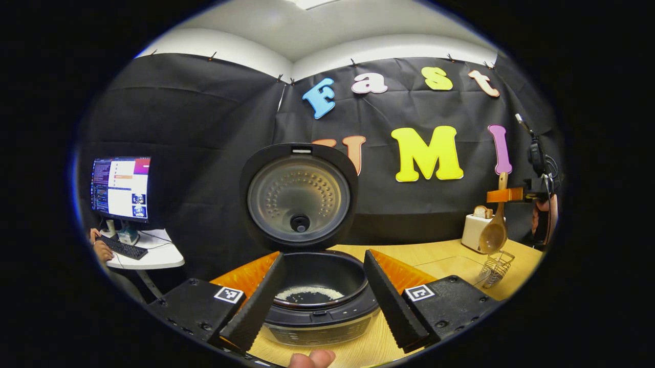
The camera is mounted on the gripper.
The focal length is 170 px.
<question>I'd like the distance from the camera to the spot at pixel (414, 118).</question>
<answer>Close to 0.638 m.</answer>
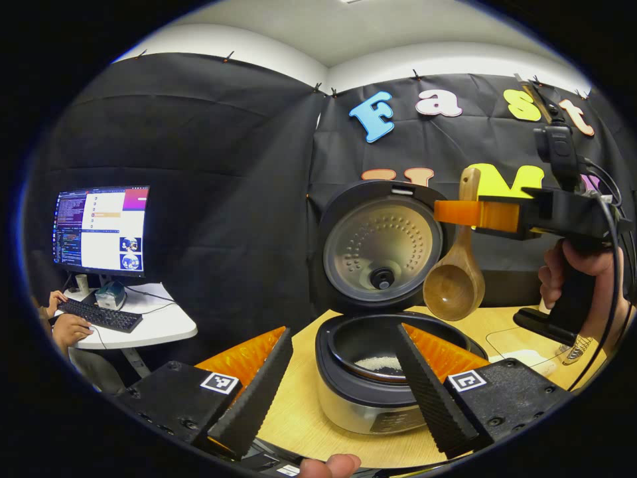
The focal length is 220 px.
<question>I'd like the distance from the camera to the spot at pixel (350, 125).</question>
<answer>Close to 0.946 m.</answer>
